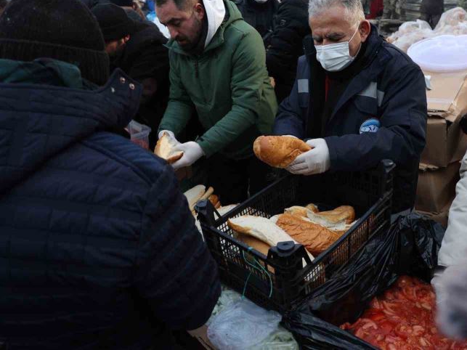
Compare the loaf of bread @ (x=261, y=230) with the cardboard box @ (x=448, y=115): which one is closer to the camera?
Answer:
loaf of bread
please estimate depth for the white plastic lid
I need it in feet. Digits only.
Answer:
7.5
